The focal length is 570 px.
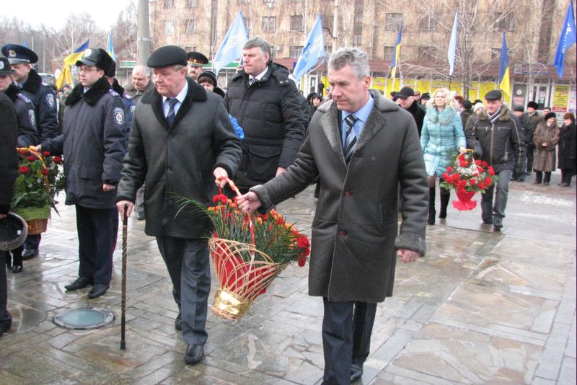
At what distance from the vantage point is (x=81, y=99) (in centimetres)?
522

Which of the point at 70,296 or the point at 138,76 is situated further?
the point at 138,76

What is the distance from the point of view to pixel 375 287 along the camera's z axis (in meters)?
3.39

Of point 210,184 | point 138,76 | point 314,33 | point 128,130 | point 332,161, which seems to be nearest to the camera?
point 332,161

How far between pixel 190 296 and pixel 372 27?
1711 inches

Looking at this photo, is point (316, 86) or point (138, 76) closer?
point (138, 76)

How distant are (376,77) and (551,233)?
1498 inches

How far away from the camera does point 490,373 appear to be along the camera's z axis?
396 cm

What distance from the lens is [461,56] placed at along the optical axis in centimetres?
3194

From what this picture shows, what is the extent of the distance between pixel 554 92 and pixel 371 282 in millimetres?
40945

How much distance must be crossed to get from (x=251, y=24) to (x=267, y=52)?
4316cm

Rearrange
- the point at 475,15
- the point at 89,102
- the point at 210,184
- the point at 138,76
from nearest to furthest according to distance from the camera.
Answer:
the point at 210,184
the point at 89,102
the point at 138,76
the point at 475,15

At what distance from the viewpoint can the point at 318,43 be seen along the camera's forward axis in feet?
50.1

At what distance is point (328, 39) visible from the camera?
4909cm

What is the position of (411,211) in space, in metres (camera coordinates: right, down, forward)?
(0.71, 0.11, 3.31)

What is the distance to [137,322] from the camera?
4.65 meters

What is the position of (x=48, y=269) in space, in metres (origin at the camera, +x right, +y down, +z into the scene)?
(-2.53, 0.81, 6.00)

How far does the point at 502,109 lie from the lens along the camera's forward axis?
9062 millimetres

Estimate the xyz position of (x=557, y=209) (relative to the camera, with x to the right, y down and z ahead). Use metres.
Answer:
(5.29, 0.33, 11.19)

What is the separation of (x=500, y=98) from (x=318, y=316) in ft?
18.7

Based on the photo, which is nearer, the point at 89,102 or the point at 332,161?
the point at 332,161

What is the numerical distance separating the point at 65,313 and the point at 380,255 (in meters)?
2.88

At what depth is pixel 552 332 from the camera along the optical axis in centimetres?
477
